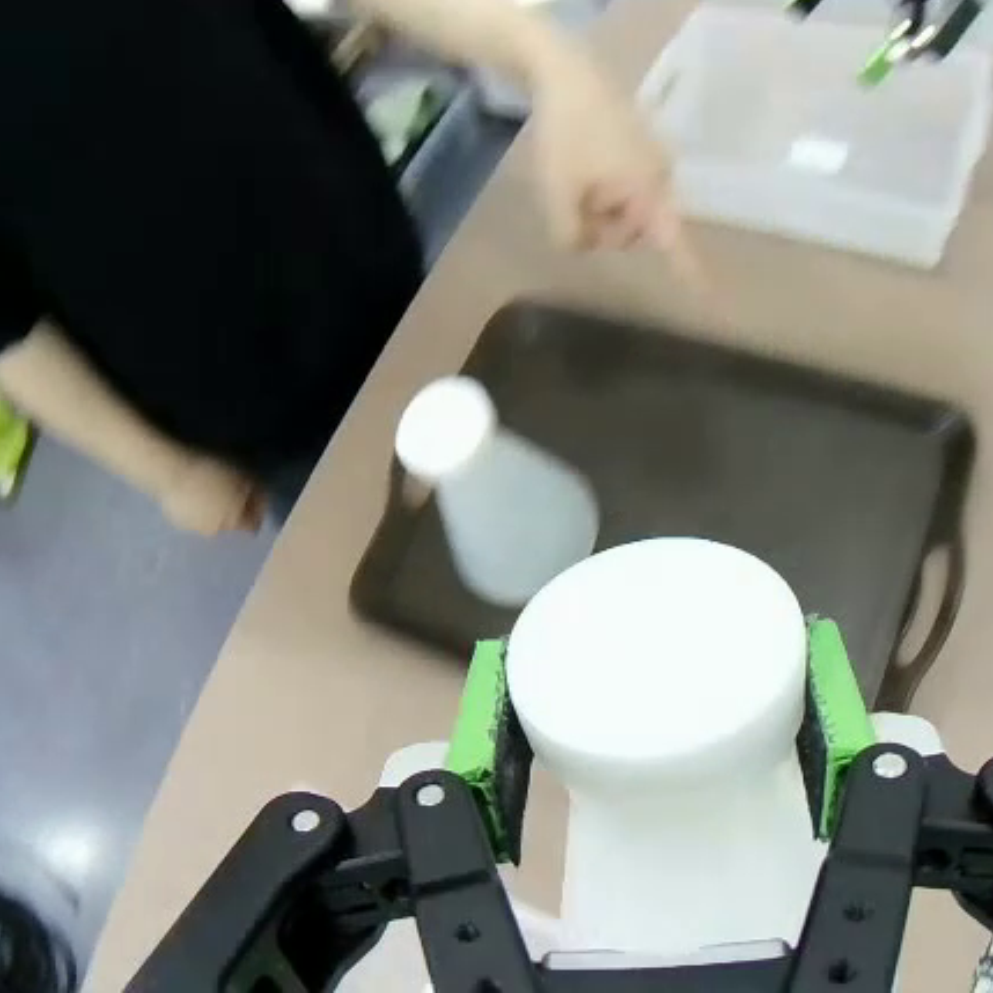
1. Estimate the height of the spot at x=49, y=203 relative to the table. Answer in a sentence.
Measured up from the table, the spot at x=49, y=203 is at 27.5 centimetres.
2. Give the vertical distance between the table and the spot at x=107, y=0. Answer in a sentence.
Measured up from the table, the spot at x=107, y=0 is at 36.3 centimetres.
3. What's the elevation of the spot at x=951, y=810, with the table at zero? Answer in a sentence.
Relative to the table, the height of the spot at x=951, y=810 is 43.0 centimetres.
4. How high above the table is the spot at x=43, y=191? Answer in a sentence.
Measured up from the table, the spot at x=43, y=191 is at 28.5 centimetres.
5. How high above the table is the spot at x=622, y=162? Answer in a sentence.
The spot at x=622, y=162 is 19.0 centimetres above the table.
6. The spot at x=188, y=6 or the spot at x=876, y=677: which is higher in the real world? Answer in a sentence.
Of the spot at x=188, y=6 and the spot at x=876, y=677, the spot at x=188, y=6 is higher.
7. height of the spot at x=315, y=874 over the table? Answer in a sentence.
Measured up from the table, the spot at x=315, y=874 is at 44.8 centimetres.
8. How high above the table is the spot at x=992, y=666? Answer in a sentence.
Relative to the table, the height of the spot at x=992, y=666 is 0.0 centimetres.
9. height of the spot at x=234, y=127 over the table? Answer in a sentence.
Relative to the table, the height of the spot at x=234, y=127 is 21.6 centimetres.
